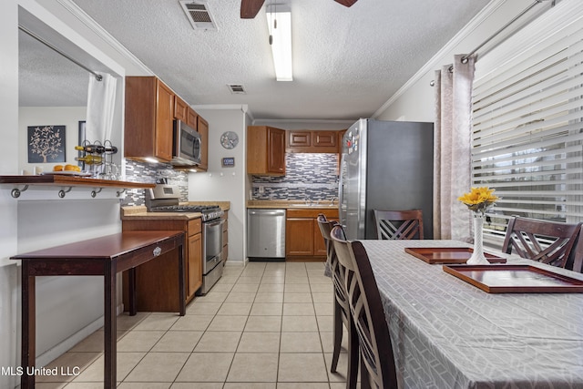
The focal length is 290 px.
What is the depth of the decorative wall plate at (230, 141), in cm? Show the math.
Edge pixels: (219, 140), (239, 140)
Physical span ≈ 29.3 cm
Apparent span = 239 − 219 = 20 px
Depth = focal length × physical span / apparent span = 290 × 29.3 / 20 = 424.9 cm
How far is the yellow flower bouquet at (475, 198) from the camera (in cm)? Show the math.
Edge pixels: (469, 209), (493, 189)
Physical span ≈ 14.0 cm
Apparent span = √((493 − 469)² + (209 − 189)²) = 31 px
Depth = focal length × physical span / apparent span = 290 × 14.0 / 31 = 131.0 cm
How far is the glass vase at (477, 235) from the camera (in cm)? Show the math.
Edge pixels: (478, 212), (478, 265)
Physical span ≈ 23.5 cm
Apparent span = 265 − 212 = 53 px
Depth = focal length × physical span / apparent span = 290 × 23.5 / 53 = 128.6 cm
